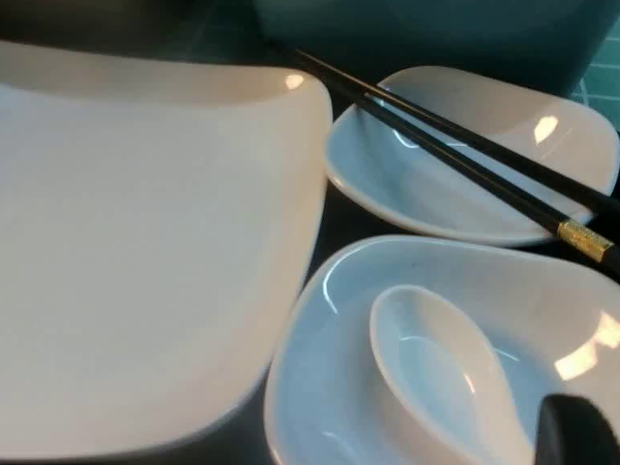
Give me the range from the camera to the spoon near (449, 374). Answer in mm. 252 mm
Tell me if point (369, 330) is nearer to the camera than 600 mm. Answer yes or no. yes
Checking: how far is point (577, 367) from the spoon near (449, 374)? Answer in mm. 44 mm
